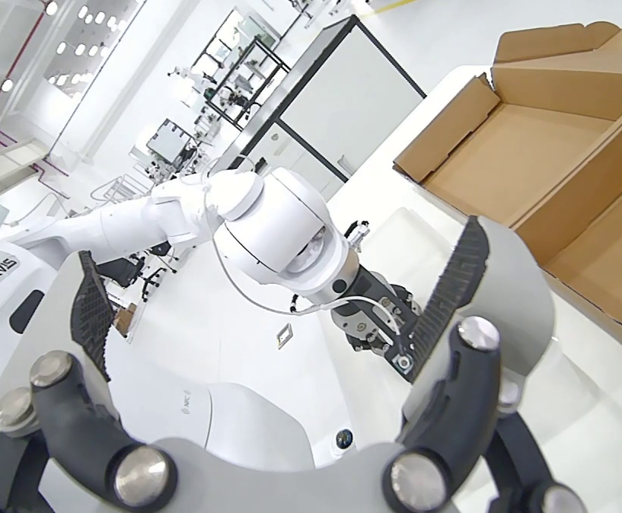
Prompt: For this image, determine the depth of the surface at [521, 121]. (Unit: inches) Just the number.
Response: 22.9

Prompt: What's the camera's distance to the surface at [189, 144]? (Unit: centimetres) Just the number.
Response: 524.8

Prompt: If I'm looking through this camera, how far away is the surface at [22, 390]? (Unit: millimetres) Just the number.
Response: 74

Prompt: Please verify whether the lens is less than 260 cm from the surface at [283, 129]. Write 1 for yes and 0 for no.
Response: 1

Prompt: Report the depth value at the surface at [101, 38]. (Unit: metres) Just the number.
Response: 5.064

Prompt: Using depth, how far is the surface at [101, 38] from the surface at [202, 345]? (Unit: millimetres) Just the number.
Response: 5129

